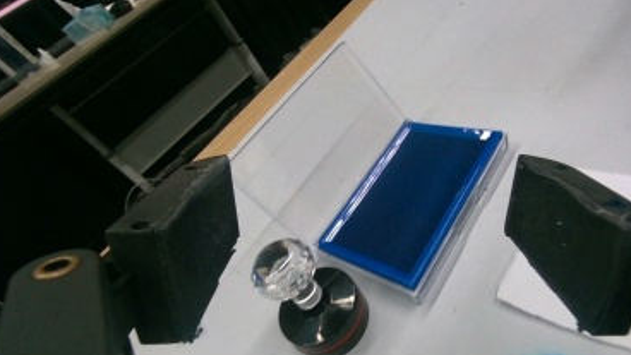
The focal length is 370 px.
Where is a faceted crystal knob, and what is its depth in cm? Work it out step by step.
Location: (283, 266)
Edge pixels: (281, 300), (300, 241)
Span in pixels = √((300 − 281)² + (300 − 241)²) = 62 px
Actual span ≈ 3.1 cm
Depth = focal length × actual span ÷ span in pixels = 370 × 3.1 ÷ 62 = 18.5 cm
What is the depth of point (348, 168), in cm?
33.0
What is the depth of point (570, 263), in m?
0.083
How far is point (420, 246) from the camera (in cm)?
23.2
